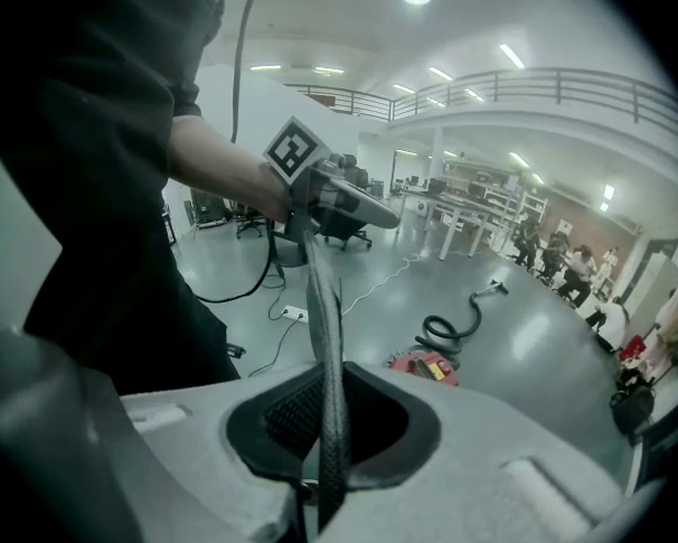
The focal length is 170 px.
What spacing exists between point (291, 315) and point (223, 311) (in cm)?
59.4

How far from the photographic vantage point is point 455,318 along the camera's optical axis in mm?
1204

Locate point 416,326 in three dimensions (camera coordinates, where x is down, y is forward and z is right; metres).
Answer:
(0.408, 1.149, 0.580)

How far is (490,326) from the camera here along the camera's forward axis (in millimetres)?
1110

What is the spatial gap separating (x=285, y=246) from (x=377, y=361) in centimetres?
178.1

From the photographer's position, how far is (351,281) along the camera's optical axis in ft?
5.232

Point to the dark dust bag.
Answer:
[329,315]

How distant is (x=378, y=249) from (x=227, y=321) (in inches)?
75.52

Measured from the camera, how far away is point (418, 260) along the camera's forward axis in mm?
2032

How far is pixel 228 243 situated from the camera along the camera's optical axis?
231.4cm

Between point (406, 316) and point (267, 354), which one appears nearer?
point (267, 354)

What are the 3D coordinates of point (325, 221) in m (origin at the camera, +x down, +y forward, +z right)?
(-0.070, 0.227, -0.019)

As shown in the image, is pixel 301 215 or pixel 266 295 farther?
pixel 266 295

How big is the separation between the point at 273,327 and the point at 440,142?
5078mm

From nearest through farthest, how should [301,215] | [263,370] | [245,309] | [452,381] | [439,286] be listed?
[301,215] < [452,381] < [263,370] < [245,309] < [439,286]

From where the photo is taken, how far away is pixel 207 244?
228.7 cm

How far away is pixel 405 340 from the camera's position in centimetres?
104.6

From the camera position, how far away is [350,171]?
2.181m
